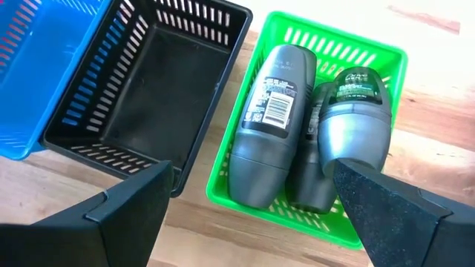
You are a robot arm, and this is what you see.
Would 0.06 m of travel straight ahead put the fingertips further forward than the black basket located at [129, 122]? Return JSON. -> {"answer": false}
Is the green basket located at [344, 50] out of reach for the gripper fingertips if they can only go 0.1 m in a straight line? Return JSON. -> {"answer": true}
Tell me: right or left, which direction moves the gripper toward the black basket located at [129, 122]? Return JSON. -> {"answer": "left"}
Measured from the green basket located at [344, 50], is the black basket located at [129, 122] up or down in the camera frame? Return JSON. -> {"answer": "down"}
